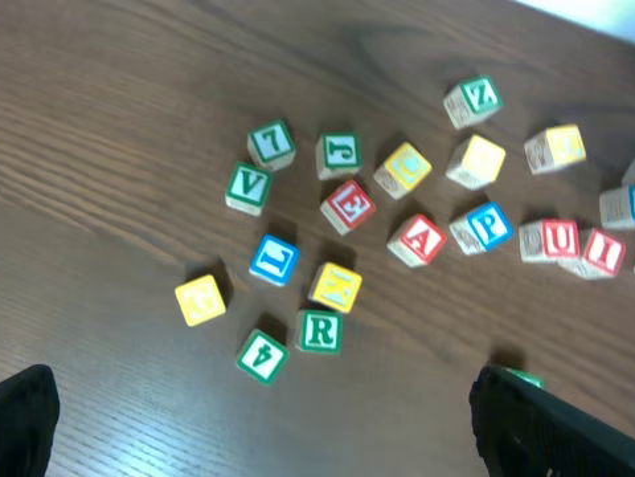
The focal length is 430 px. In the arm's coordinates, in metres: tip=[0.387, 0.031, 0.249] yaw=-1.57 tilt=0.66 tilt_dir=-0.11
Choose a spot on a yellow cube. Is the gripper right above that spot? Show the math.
Yellow cube: pixel (335, 286)
Where the gripper would land: (232, 342)
Offset right in the image ≈ 0.077 m
Offset up in the image ≈ 0.043 m
Image right, in the arm's axes = (cos(yaw), sin(yaw)) = (cos(-1.57), sin(-1.57)) = (0.001, -1.000)
Image up, in the arm's axes = (-sin(yaw), cos(yaw)) = (1.000, 0.001)
Move = offset right · image right + offset up · image up = 0.077 · (0.001, -1.000) + 0.043 · (1.000, 0.001) = (0.043, -0.077) m
Goal = tip + move = (0.387, 0.031) + (0.043, -0.077) = (0.430, -0.046) m
Length of the move = √(0.043² + (-0.077)²) = 0.088 m
Lined up (within 0.02 m)? 0.088 ≥ 0.02, so no
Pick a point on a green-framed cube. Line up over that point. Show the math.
Green-framed cube: pixel (248, 192)
Where the gripper would land: (232, 342)
Offset right in the image ≈ 0.009 m
Offset up in the image ≈ 0.115 m
Image right, in the arm's axes = (cos(yaw), sin(yaw)) = (cos(-1.57), sin(-1.57)) = (0.001, -1.000)
Image up, in the arm's axes = (-sin(yaw), cos(yaw)) = (1.000, 0.001)
Move = offset right · image right + offset up · image up = 0.009 · (0.001, -1.000) + 0.115 · (1.000, 0.001) = (0.115, -0.009) m
Goal = tip + move = (0.387, 0.031) + (0.115, -0.009) = (0.502, 0.022) m
Length of the move = √(0.115² + (-0.009)²) = 0.115 m
Lined up before moving (within 0.02 m)? 0.115 ≥ 0.02, so no
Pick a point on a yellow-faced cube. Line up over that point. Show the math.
Yellow-faced cube: pixel (197, 293)
Where the gripper would land: (232, 342)
Offset right in the image ≈ -0.027 m
Offset up in the image ≈ 0.037 m
Image right, in the arm's axes = (cos(yaw), sin(yaw)) = (cos(-1.57), sin(-1.57)) = (0.001, -1.000)
Image up, in the arm's axes = (-sin(yaw), cos(yaw)) = (1.000, 0.001)
Move = offset right · image right + offset up · image up = -0.027 · (0.001, -1.000) + 0.037 · (1.000, 0.001) = (0.037, 0.027) m
Goal = tip + move = (0.387, 0.031) + (0.037, 0.027) = (0.424, 0.058) m
Length of the move = √(0.037² + 0.027²) = 0.046 m
Lined up before moving (within 0.02 m)? 0.046 ≥ 0.02, so no
